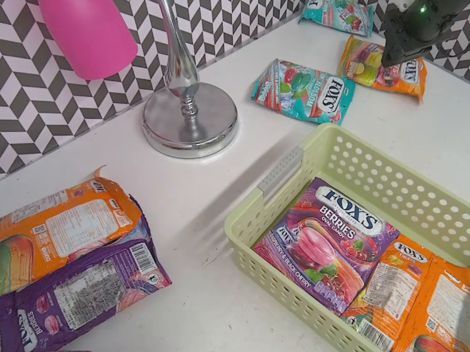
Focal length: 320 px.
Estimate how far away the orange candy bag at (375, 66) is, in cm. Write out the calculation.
Real size ≈ 16.0 cm
Edge pixels: (342, 55), (425, 82)
Apparent size = √((425 − 342)² + (82 − 55)²) = 87 px
Distance = focal length × real size ÷ apparent size = 320 × 16.0 ÷ 87 = 58.9 cm
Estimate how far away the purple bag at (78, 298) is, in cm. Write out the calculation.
Real size ≈ 7.3 cm
Edge pixels: (61, 267), (95, 326)
Apparent size = √((95 − 61)² + (326 − 267)²) = 68 px
Distance = focal length × real size ÷ apparent size = 320 × 7.3 ÷ 68 = 34.4 cm
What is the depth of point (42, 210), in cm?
37.4
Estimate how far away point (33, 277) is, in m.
0.328
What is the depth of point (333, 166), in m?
0.452
